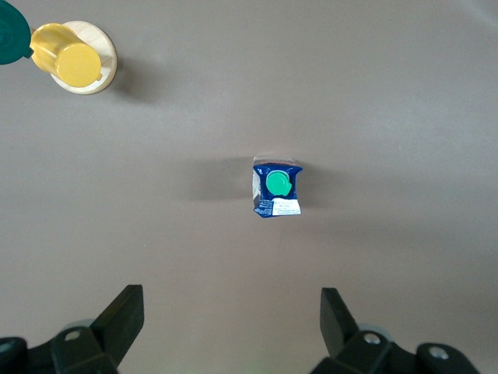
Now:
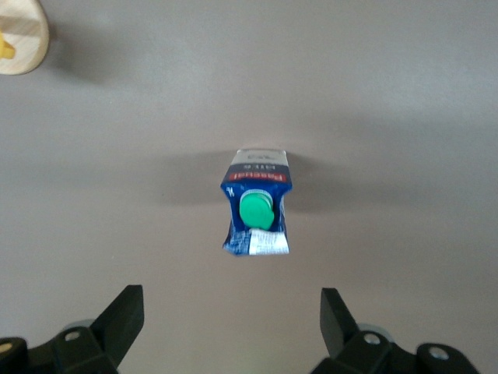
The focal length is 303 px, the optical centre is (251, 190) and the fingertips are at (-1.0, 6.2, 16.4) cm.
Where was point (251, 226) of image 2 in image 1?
[274, 194]
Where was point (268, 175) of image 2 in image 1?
[285, 162]
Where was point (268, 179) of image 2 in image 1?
[285, 164]
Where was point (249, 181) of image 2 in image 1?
[272, 165]
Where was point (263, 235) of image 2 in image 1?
[282, 202]
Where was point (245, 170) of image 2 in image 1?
[267, 161]
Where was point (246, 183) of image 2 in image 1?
[270, 166]
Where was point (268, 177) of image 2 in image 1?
[285, 163]
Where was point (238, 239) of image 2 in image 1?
[264, 205]
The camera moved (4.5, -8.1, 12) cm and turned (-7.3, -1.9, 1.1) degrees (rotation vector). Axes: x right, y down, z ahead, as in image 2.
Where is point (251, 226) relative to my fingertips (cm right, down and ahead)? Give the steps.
In image 1: (274, 194)
Lens distortion: small
With the camera's turn undone = (274, 194) rotated by (7.3, 1.9, -1.1) degrees = (284, 155)
Shift in y = 155 - 226 = -71 px
Pixels from centre = 155 - 190 = -35 px
Depth = (focal length * move down - pixels from centre * move ahead) / shift = (303 * (-8.1) - (-35) * 12) / (-71) = (-2454.3 - (-420)) / (-71) = -2034.3 / (-71) = 28.7 cm
Right of the camera = (x - centre x) * depth / focal length = (251 - 251) * 28.7 / 303 = 0.0 cm
Down from the camera = (y - centre y) * depth / focal length = (226 - 190) * 28.7 / 303 = 3.4 cm
From the fingertips = (right, down, depth) - fingertips = (0.0, 3.4, 28.7) - (-1.0, 6.2, 16.4) = (1.0, -2.8, 12.3) cm
Is that point where the fingertips would close? no
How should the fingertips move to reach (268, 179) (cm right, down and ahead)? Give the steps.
In image 1: (285, 164)
Lens distortion: small
With the camera's turn undone = (285, 164) rotated by (7.3, 1.9, -1.1) degrees = (295, 123)
Shift in y = 123 - 179 = -56 px
Pixels from centre = 123 - 190 = -67 px
Depth = (focal length * move down - pixels from centre * move ahead) / shift = (303 * (-8.1) - (-67) * 12) / (-56) = (-2454.3 - (-804)) / (-56) = -1650.3 / (-56) = 29.5 cm
Right of the camera = (x - centre x) * depth / focal length = (268 - 251) * 29.5 / 303 = 1.7 cm
Down from the camera = (y - centre y) * depth / focal length = (179 - 190) * 29.5 / 303 = -1.1 cm
From the fingertips = (right, down, depth) - fingertips = (1.7, -1.1, 29.5) - (-1.0, 6.2, 16.4) = (2.7, -7.3, 13.1) cm
Is that point where the fingertips would close? no
